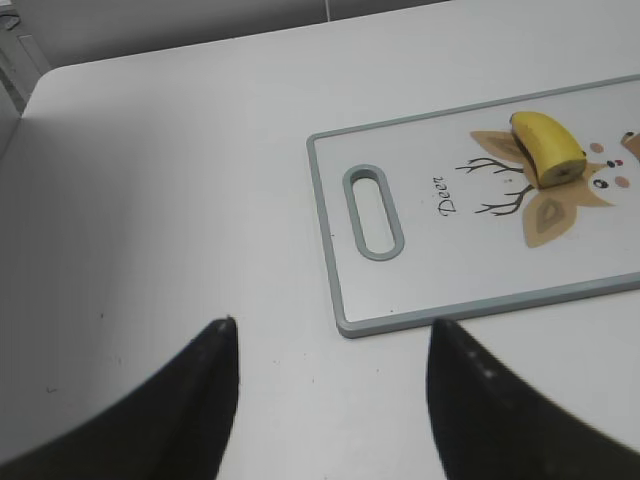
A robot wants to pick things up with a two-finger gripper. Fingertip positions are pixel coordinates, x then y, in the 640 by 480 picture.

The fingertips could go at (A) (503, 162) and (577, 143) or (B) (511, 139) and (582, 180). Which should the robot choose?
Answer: A

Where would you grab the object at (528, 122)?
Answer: [[497, 162], [586, 144]]

